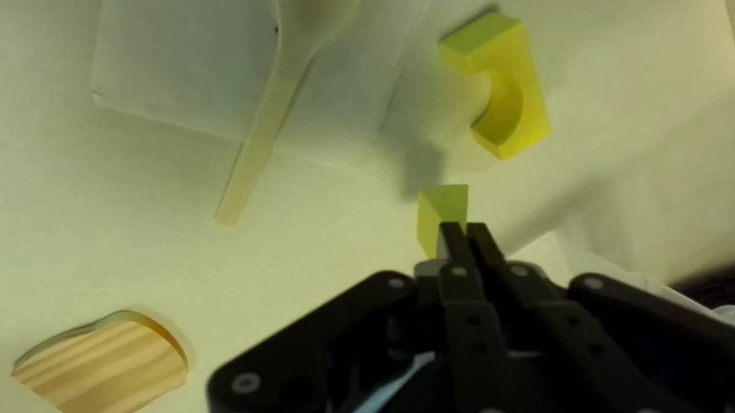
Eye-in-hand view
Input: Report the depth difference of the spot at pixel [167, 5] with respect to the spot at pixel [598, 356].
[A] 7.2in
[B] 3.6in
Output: [B]
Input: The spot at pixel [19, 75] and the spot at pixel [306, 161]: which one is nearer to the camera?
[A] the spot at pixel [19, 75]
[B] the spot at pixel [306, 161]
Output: [A]
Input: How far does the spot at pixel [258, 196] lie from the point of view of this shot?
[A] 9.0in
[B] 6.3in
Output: [A]
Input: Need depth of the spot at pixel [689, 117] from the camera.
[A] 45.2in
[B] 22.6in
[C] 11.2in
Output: [C]
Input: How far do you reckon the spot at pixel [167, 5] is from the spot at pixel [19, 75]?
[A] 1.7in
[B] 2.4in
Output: [B]
